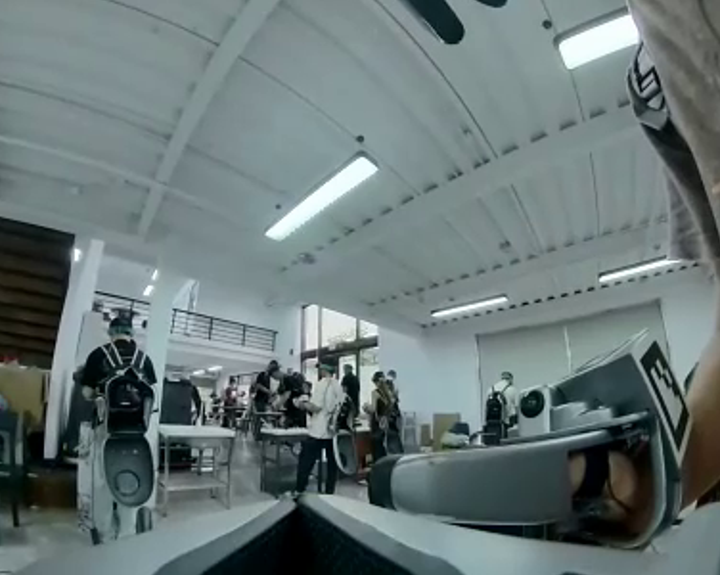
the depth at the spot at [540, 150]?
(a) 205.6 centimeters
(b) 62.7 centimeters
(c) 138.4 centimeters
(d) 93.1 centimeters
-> (a)
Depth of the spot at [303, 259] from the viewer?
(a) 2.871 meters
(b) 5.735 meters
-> (a)
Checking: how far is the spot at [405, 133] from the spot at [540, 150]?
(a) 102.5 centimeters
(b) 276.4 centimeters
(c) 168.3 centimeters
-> (a)
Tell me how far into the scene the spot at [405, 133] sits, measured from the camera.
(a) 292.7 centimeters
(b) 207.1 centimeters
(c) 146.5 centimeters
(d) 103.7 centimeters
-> (b)
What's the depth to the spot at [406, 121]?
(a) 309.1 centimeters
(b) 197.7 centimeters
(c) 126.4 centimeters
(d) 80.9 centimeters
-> (b)
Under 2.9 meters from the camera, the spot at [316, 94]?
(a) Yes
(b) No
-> (a)
